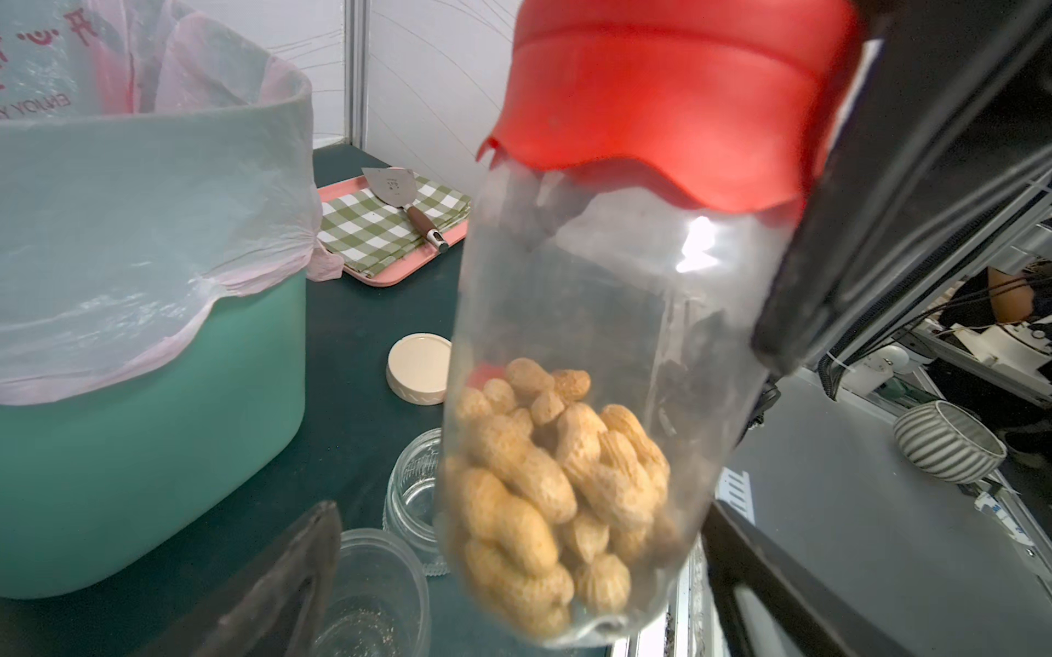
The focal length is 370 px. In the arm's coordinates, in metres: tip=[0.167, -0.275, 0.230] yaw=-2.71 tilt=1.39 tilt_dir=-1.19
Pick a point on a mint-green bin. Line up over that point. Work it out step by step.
Mint-green bin: pixel (122, 459)
Where the gripper would land: (520, 525)
Error right in the image ≈ -0.168 m
Error up in the image ≈ 0.058 m
Image right, in the arm's axes = (cos(yaw), sin(yaw)) = (cos(-2.71), sin(-2.71)) = (-0.908, -0.418)
Image up, in the arm's axes = (-sin(yaw), cos(yaw)) = (0.418, -0.908)
Move = error right · image right + error up · image up = -0.168 · (-0.908, -0.418) + 0.058 · (0.418, -0.908) = (0.177, 0.018) m
Target = tip + move = (0.167, -0.275) + (0.177, 0.018) = (0.344, -0.257) m
Distance to move = √(0.177² + 0.018²) = 0.178 m
Lined up before the move (within 0.02 m)? 0.178 ≥ 0.02, so no
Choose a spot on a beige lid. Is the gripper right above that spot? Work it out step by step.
Beige lid: pixel (418, 357)
Where the gripper would land: (520, 525)
Error right in the image ≈ -0.055 m
Error up in the image ≈ 0.241 m
Image right, in the arm's axes = (cos(yaw), sin(yaw)) = (cos(-2.71), sin(-2.71)) = (-0.908, -0.418)
Image up, in the arm's axes = (-sin(yaw), cos(yaw)) = (0.418, -0.908)
Move = error right · image right + error up · image up = -0.055 · (-0.908, -0.418) + 0.241 · (0.418, -0.908) = (0.151, -0.196) m
Target = tip + move = (0.167, -0.275) + (0.151, -0.196) = (0.318, -0.471) m
Distance to move = √(0.151² + (-0.196)²) = 0.247 m
Lined up (within 0.02 m)? 0.247 ≥ 0.02, so no
